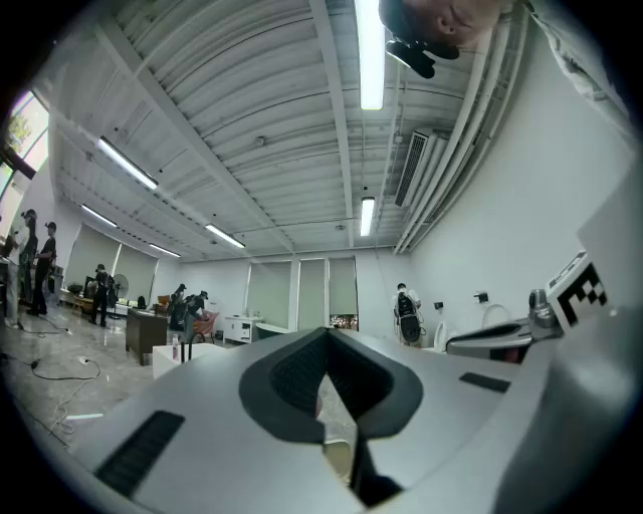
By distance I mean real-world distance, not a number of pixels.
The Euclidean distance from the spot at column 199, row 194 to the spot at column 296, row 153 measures 192.4 centimetres.
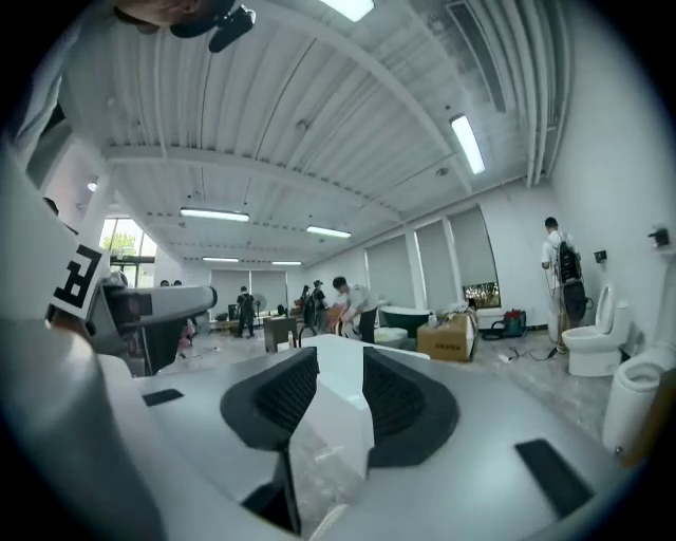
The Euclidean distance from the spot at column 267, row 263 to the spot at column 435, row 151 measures 534.3 centimetres.
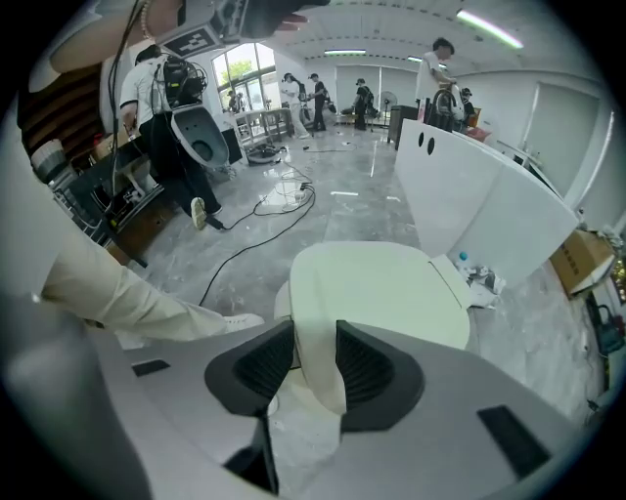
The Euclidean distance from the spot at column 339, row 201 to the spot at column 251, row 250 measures 68.6 centimetres.
